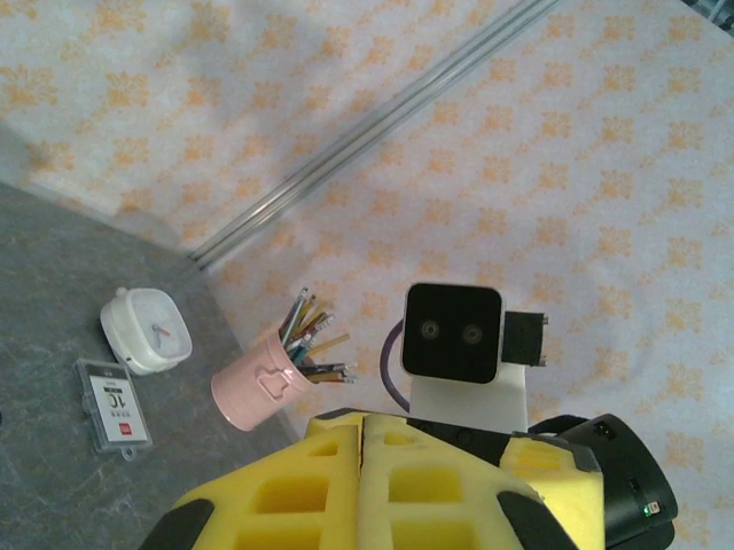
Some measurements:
How big is the small white tag along its longest side? Roughly is fine.
Estimated 4 in.
What's the range from the camera to the small white tag? Roughly is fine.
I'd say 16 in.
What's the camera depth reading for the white timer? Roughly is fine.
I'd say 19 in.
